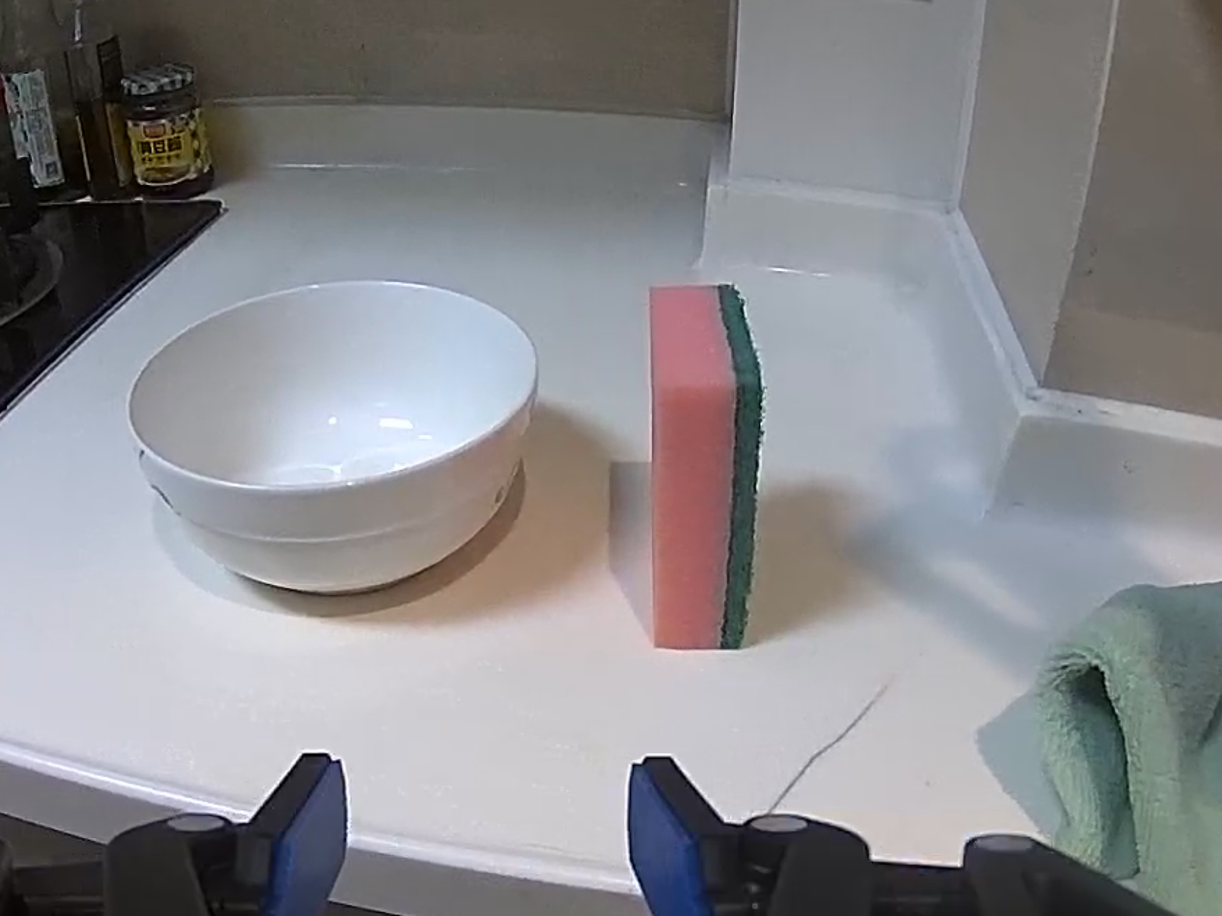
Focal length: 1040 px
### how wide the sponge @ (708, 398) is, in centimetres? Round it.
3 centimetres

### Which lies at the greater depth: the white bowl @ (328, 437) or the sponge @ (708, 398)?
the white bowl

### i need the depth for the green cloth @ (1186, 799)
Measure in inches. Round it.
10 inches

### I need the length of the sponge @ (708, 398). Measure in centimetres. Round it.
13 centimetres

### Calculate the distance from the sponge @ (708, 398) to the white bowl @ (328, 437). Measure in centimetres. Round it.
20 centimetres

